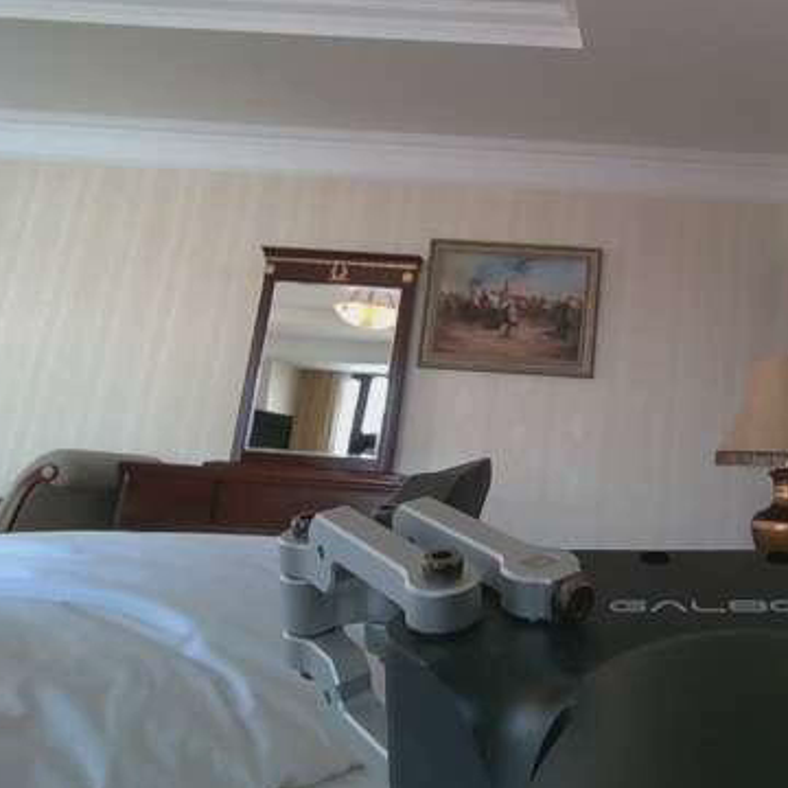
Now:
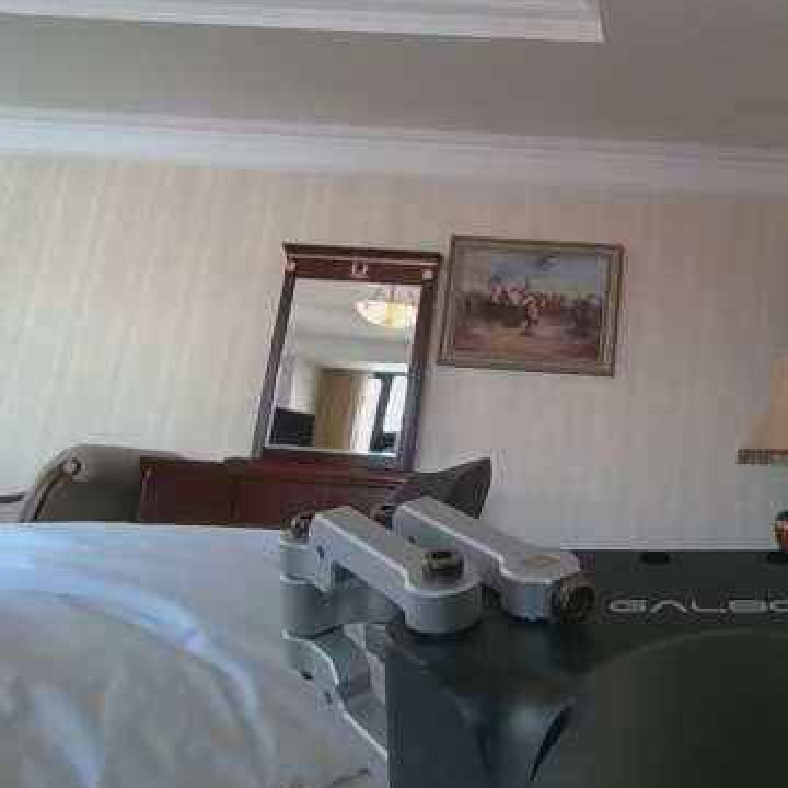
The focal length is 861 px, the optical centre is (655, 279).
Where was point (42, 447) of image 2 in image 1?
[16, 452]
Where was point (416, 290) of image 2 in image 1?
[396, 292]
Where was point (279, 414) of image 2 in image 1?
[258, 416]
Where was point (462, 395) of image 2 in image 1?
[443, 396]
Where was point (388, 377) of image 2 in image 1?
[366, 378]
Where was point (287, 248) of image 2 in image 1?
[266, 251]
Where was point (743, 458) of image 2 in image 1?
[720, 459]
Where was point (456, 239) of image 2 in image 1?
[435, 242]
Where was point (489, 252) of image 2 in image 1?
[468, 255]
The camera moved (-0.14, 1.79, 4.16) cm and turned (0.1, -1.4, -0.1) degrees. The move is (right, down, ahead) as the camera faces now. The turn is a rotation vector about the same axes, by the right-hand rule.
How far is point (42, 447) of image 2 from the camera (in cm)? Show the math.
In image 1: (16, 452)
Lens distortion: small
With the camera's turn undone = (16, 452) rotated by (-0.1, 1.4, 0.1) degrees = (48, 449)
Shift in x = 48 − 42 = 6 px, too small to triangulate
Estimated depth ≈ 380.3 cm
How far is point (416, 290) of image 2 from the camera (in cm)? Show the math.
In image 1: (396, 292)
Lens distortion: small
With the camera's turn undone = (396, 292) rotated by (-0.1, 1.4, 0.1) degrees = (419, 293)
Shift in x = 419 − 416 = 3 px, too small to triangulate
Estimated depth ≈ 388.4 cm
